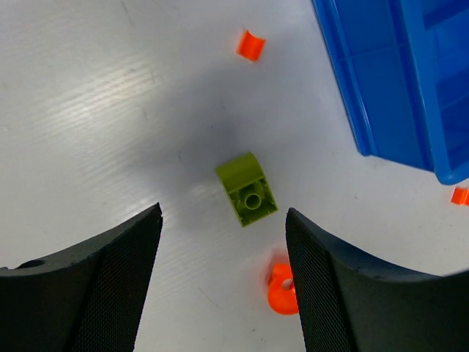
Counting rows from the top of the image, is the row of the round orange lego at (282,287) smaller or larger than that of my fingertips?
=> Larger
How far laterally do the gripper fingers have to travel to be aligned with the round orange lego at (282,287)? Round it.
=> 5cm to the right
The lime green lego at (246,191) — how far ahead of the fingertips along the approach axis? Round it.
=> 5cm
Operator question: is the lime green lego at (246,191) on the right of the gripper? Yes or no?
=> Yes
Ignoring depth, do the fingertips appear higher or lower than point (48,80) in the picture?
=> Lower
